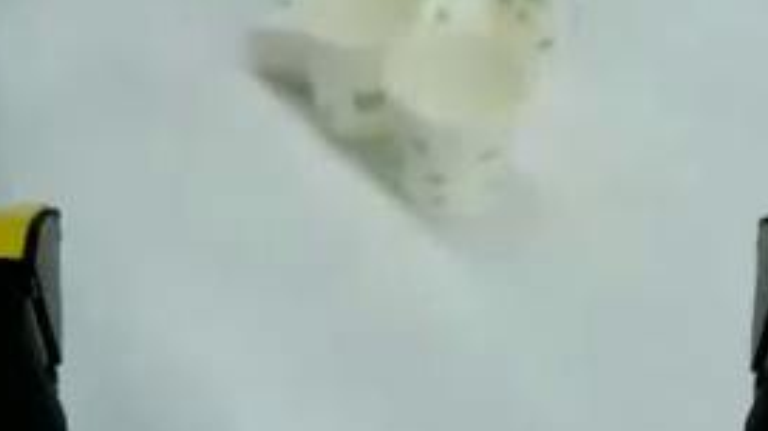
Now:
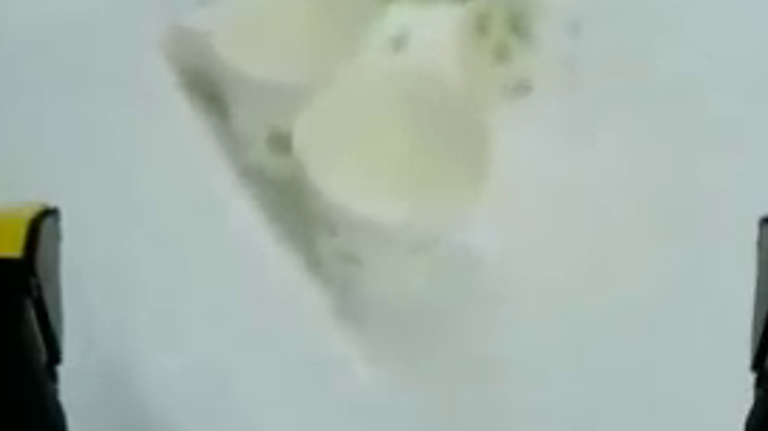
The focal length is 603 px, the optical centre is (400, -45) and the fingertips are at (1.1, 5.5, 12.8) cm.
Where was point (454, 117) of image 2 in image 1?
[502, 59]
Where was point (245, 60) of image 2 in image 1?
[332, 34]
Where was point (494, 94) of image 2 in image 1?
[525, 47]
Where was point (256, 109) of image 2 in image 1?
[341, 79]
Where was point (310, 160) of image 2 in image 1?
[403, 94]
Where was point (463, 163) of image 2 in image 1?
[514, 92]
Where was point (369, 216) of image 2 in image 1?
[454, 130]
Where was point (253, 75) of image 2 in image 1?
[341, 44]
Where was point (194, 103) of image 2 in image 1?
[278, 95]
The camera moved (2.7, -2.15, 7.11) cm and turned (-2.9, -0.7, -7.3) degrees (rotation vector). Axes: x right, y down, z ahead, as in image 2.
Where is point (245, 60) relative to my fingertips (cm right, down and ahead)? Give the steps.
Same point in image 1: (332, 34)
Lens distortion: small
Corrected for the turn = (332, 34) rotated by (2.9, 0.7, 7.3) degrees = (332, -6)
Disparity in x = 332 - 245 = 87 px
Pixels from centre = 332 - 400 = -68 px
Depth = (focal length · move right - pixels from centre · move ahead) / disparity = (603 · 2.7 - (-68) · 7.11) / 87 = (1628.1 - (-483.48)) / 87 = 2111.58 / 87 = 24.3 cm
Right of the camera ≈ -6.5 cm
Down from the camera ≈ 4.4 cm
From the fingertips = (right, down, depth) - fingertips = (-6.5, 4.4, 24.3) - (1.1, 5.5, 12.8) = (-7.6, -1.1, 11.5) cm
Between the fingers? no
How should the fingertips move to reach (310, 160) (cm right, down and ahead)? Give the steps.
Same point in image 1: (403, 94)
Lens distortion: too large to triangulate
Depth ≈ 19.6 cm
Right of the camera ≈ -3.1 cm
Down from the camera ≈ 7.0 cm
From the fingertips = (right, down, depth) - fingertips = (-3.1, 7.0, 19.6) - (1.1, 5.5, 12.8) = (-4.2, 1.5, 6.8) cm
Between the fingers? no
